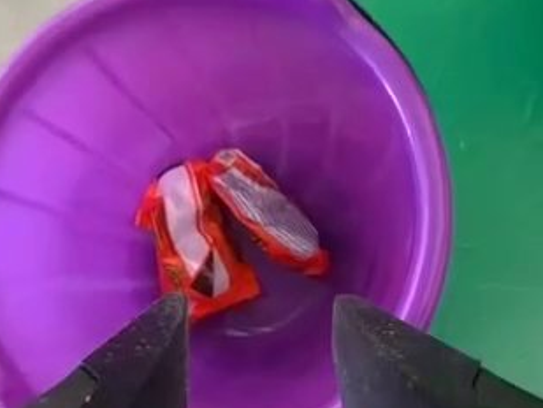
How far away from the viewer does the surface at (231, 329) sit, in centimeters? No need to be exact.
It's about 30 centimeters away.
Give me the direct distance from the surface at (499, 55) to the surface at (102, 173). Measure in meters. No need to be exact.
Best guess: 0.21 meters.
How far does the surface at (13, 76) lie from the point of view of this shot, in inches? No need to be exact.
I'd estimate 8 inches.
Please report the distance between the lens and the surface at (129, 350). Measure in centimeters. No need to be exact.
8 centimeters.
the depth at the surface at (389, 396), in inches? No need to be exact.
Somewhere near 3 inches.
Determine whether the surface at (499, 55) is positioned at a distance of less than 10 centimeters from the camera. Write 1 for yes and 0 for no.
0
